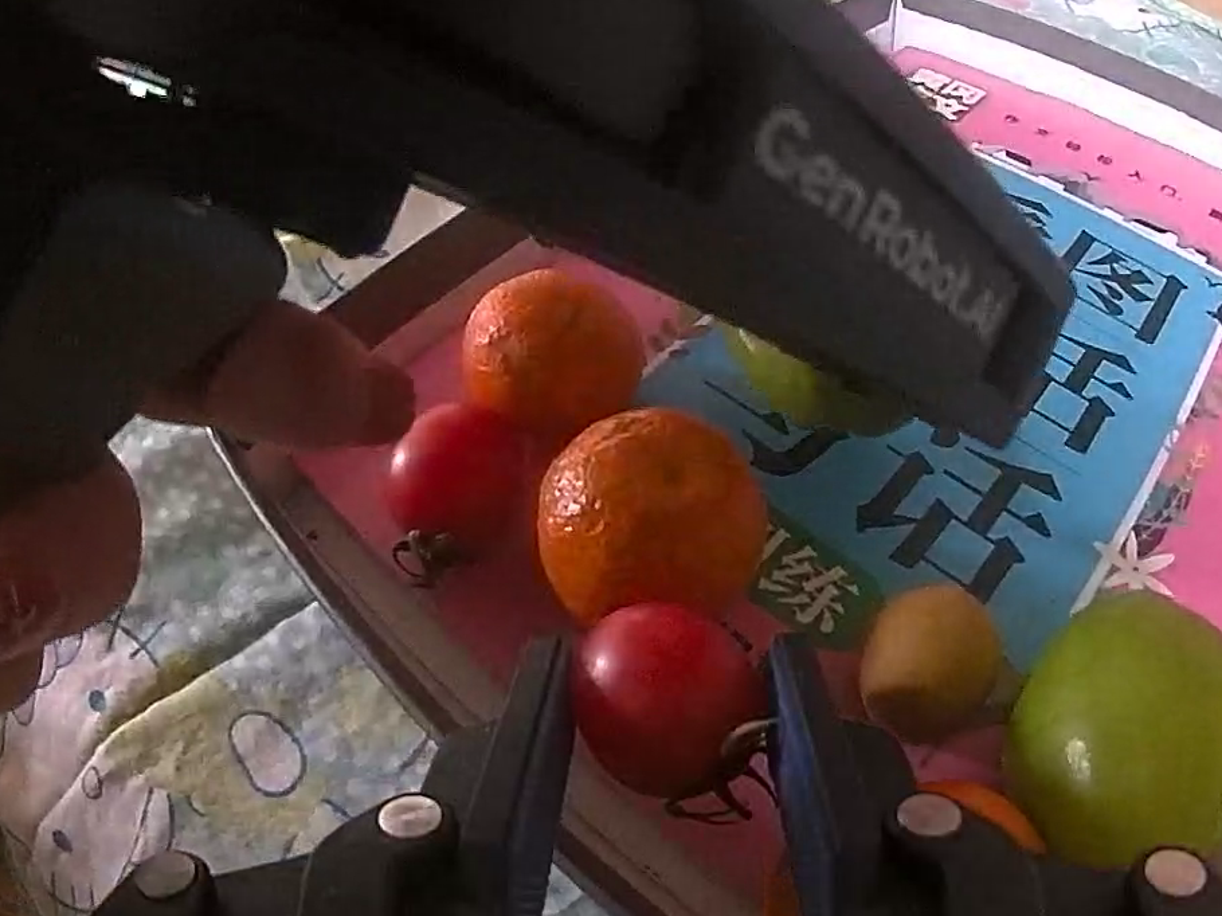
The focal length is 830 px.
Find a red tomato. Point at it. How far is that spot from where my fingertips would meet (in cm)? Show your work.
Where the fingertips would meet: pixel (681, 675), depth: about 12.9 cm
Red tomato: pixel (666, 695), depth: about 11.2 cm
Forward = object depth - fingertip depth = 11.2 - 12.9 = -1.7 cm
Right of the fingertips: about -0.2 cm
Down from the fingertips: about -0.2 cm
Straight-line distance = sqrt(forward^2 + right^2 + down^2) = sqrt((-1.7)^2 + (-0.2)^2 + (-0.2)^2) = 1.7 cm
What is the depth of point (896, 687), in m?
0.129
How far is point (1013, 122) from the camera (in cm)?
26.9
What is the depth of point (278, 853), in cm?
13.6
